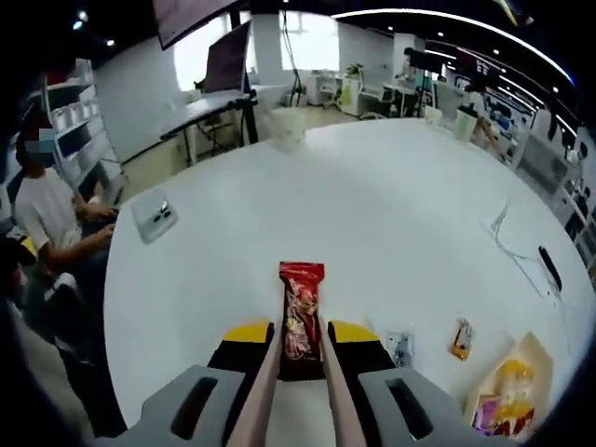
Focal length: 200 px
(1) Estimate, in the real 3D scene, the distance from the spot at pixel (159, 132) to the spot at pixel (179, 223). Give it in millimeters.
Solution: 293
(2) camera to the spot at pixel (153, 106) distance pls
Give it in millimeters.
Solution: 2499
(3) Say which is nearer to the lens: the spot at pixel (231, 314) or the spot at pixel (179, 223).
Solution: spot at pixel (231, 314)
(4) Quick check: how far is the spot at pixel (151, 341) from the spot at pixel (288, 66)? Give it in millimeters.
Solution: 5090
